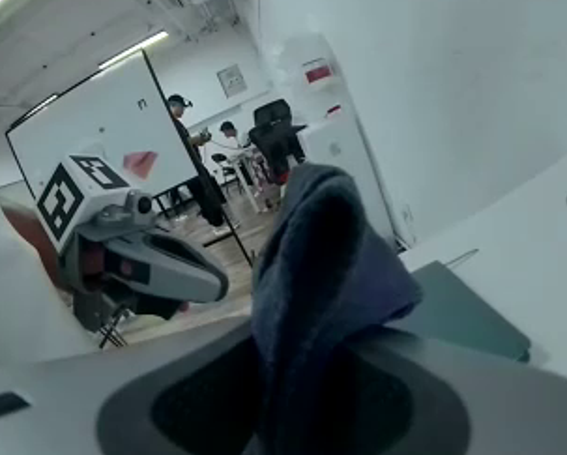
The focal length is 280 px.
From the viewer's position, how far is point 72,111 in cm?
140.6

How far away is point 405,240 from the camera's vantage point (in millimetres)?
1433

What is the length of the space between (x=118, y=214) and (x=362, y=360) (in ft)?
0.809

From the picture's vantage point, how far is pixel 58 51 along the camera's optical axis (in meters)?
2.672

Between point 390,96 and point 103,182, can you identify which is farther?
point 390,96

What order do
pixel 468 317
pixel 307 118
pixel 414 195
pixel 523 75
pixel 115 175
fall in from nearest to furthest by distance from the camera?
1. pixel 468 317
2. pixel 115 175
3. pixel 523 75
4. pixel 414 195
5. pixel 307 118

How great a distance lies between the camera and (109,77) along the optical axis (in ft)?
4.493

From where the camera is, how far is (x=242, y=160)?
2.871 meters

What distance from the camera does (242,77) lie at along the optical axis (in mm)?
3279

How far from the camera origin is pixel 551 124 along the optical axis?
364mm

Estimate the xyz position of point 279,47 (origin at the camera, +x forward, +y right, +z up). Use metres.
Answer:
(1.196, -0.021, 0.869)

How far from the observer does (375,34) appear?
30.37 inches

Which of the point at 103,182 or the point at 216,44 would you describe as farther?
the point at 216,44

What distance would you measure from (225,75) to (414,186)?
311.1 cm

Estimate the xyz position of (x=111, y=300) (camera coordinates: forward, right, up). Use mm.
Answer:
(246, -161, -73)

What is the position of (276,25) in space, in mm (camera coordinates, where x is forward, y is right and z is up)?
(1874, -66, 1587)

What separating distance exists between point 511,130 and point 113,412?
2.282 ft

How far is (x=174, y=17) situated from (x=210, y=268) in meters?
4.024

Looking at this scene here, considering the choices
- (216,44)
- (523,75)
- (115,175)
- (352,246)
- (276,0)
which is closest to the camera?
(352,246)

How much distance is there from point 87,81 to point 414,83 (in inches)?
69.62

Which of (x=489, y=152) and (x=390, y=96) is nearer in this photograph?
(x=489, y=152)

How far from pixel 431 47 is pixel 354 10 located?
1.357 ft

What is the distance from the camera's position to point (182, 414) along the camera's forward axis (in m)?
0.068
